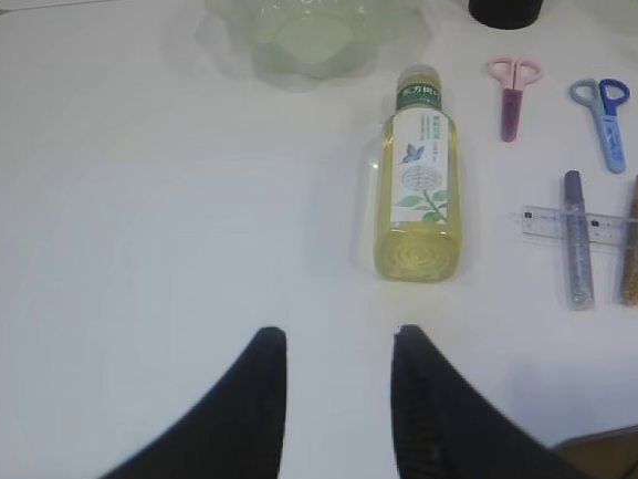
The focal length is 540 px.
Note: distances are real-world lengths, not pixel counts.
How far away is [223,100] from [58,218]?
0.620ft

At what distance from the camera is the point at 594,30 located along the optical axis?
1.940ft

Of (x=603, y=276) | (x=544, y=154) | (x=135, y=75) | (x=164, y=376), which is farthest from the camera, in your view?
(x=135, y=75)

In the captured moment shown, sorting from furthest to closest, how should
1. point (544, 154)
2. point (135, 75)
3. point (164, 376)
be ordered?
1. point (135, 75)
2. point (544, 154)
3. point (164, 376)

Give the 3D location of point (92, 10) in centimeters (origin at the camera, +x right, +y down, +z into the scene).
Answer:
(-26.3, -26.6, 63.4)

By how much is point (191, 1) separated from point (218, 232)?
13.83 inches

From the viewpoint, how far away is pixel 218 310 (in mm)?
396

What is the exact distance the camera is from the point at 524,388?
35.6cm

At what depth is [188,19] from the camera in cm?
62.1

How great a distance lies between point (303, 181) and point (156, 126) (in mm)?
158

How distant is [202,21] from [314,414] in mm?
465

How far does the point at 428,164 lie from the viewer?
39.3cm

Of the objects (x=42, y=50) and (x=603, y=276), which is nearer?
(x=603, y=276)

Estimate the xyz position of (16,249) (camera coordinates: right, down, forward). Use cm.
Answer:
(-23.6, 0.7, 43.3)

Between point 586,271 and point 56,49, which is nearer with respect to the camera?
point 586,271

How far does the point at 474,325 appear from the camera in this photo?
0.38 m

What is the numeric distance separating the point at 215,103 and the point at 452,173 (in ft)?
0.84

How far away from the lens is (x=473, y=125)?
1.661 feet

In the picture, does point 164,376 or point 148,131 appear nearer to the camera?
point 164,376

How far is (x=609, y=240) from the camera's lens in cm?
41.5

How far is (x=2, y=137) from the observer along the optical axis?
20.07 inches

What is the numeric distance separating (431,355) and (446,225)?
0.880 ft

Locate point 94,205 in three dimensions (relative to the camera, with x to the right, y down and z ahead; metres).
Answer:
(-0.187, -0.029, 0.458)
